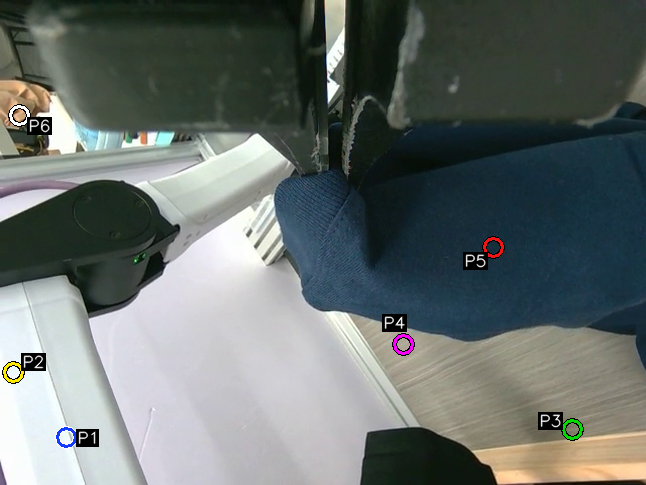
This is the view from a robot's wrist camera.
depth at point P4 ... 61.5 cm
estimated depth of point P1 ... 20.5 cm
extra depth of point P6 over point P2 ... 102.7 cm
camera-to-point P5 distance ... 14.5 cm
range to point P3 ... 47.1 cm
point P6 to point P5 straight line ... 154.5 cm
